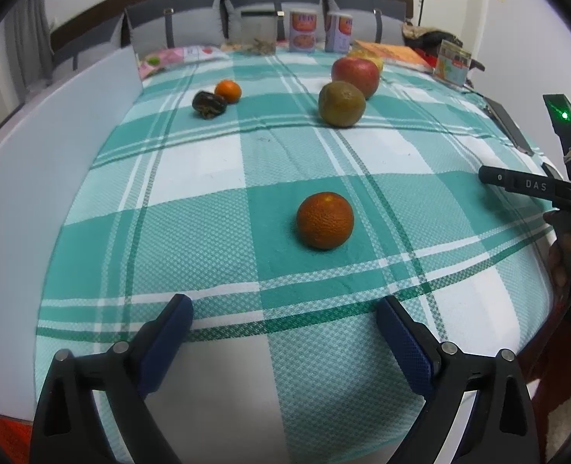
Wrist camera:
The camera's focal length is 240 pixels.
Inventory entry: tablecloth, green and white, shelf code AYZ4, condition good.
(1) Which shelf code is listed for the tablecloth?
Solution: The tablecloth's shelf code is AYZ4.
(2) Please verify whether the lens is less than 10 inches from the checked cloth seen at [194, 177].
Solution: Yes
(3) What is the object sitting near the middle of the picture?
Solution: It is a small, round orange fruit.
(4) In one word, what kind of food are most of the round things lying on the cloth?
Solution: Fruit
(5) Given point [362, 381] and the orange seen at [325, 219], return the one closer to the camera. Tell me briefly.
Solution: Depth-wise, of point [362, 381] and the orange seen at [325, 219], the nearer is point [362, 381].
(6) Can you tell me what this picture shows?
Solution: A table covered with a green and white checked cloth has several pieces of fruit and some cans on it, with dark gripper fingers reaching in from the edges.
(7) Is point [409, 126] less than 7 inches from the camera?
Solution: No
